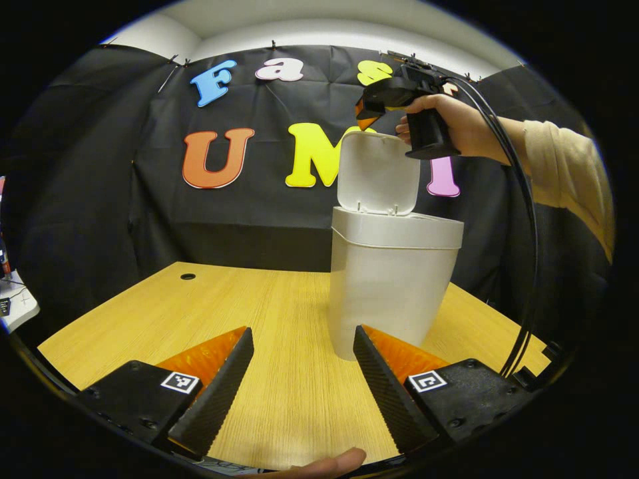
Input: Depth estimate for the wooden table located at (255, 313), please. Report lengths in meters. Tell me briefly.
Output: It's roughly 0.427 m from the lens.
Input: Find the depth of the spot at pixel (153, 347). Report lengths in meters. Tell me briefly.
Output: I'd estimate 0.238 m.
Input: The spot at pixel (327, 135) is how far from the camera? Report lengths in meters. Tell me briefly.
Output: Somewhere near 0.713 m.
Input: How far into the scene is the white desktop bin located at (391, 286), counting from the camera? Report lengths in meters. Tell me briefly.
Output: Roughly 0.266 m from the viewpoint.
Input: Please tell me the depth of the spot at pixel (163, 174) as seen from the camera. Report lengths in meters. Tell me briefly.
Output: Looks like 0.616 m.
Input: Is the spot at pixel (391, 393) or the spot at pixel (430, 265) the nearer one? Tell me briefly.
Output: the spot at pixel (391, 393)
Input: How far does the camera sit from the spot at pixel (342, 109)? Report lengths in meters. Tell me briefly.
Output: The camera is 0.697 m from the spot at pixel (342, 109).
